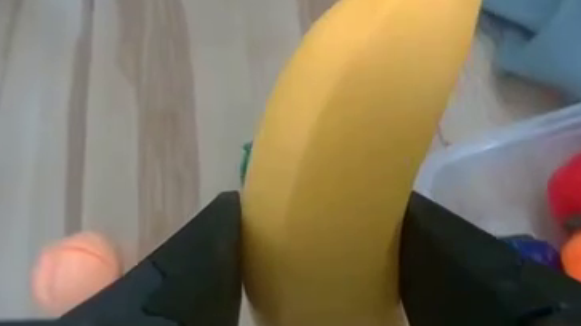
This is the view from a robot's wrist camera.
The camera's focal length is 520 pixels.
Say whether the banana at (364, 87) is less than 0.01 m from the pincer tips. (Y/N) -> N
